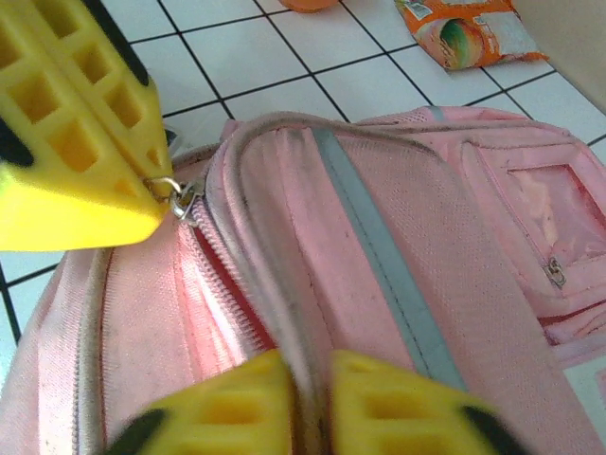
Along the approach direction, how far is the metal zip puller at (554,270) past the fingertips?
Still 109 mm.

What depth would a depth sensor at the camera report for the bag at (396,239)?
Close to 137 mm.

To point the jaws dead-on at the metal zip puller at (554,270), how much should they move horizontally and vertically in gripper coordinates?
Move 139 mm to the right and 40 mm down.

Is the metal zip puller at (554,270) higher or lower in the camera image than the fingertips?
The metal zip puller at (554,270) is higher in the camera image.

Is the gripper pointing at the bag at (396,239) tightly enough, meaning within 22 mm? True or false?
False

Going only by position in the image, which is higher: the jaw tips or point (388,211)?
In the image, point (388,211) appears higher than the jaw tips.

